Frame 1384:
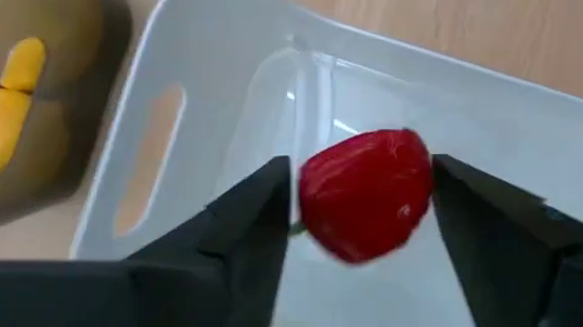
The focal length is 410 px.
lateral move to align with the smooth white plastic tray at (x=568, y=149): right by 9.9 centimeters
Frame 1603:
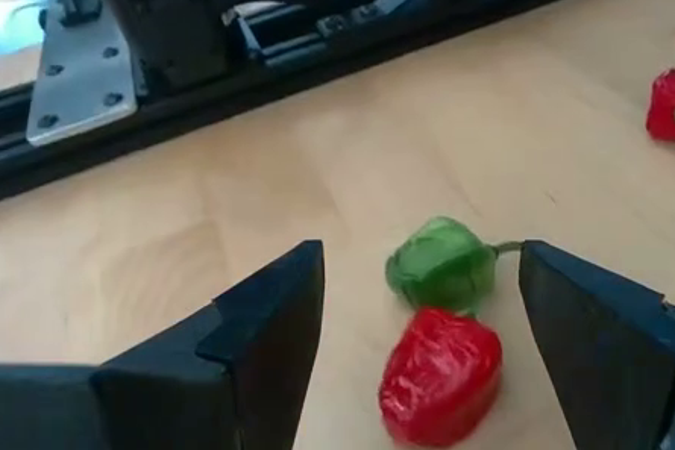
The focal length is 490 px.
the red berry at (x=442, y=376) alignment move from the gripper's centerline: right by 0.4 centimeters, down by 2.6 centimeters
